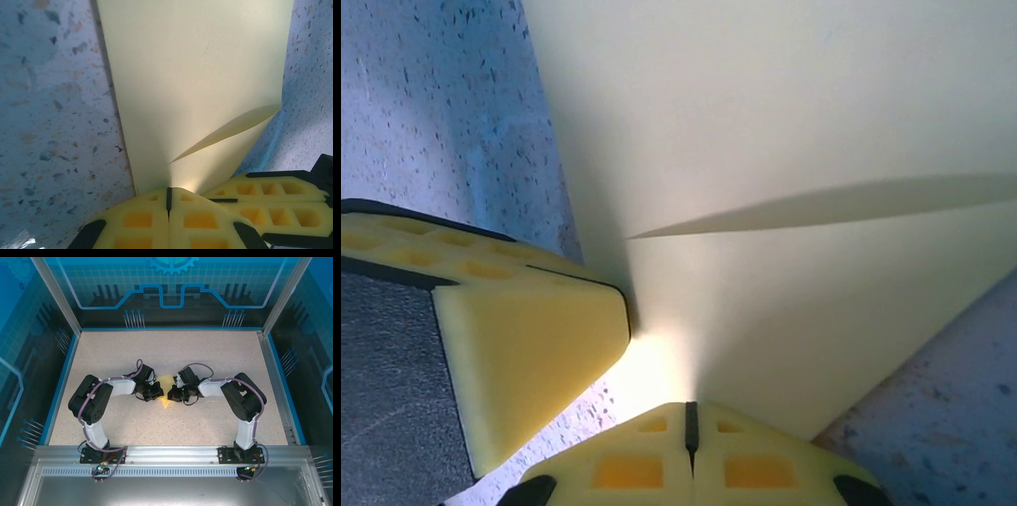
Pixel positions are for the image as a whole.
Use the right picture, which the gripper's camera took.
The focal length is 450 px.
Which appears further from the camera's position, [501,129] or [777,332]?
[501,129]

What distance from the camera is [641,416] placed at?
0.082 meters

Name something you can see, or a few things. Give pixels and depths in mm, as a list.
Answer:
- paper (812,122): 62 mm

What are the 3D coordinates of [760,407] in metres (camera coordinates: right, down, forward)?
(0.015, 0.029, 0.082)

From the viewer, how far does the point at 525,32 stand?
0.351 ft

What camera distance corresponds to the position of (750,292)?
77 millimetres

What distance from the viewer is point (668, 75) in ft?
0.258

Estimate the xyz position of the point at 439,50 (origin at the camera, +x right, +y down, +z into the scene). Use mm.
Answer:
(-76, -64, 144)

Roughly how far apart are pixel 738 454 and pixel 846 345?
0.94 inches

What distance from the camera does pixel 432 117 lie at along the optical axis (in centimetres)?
16.1

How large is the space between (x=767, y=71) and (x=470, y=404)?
0.070 m

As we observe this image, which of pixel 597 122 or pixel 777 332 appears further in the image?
pixel 597 122

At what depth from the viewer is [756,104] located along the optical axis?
68 millimetres

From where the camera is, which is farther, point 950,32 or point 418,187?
point 418,187

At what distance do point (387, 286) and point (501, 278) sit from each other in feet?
0.071

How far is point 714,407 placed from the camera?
0.086 m

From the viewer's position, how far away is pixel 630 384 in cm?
11.1
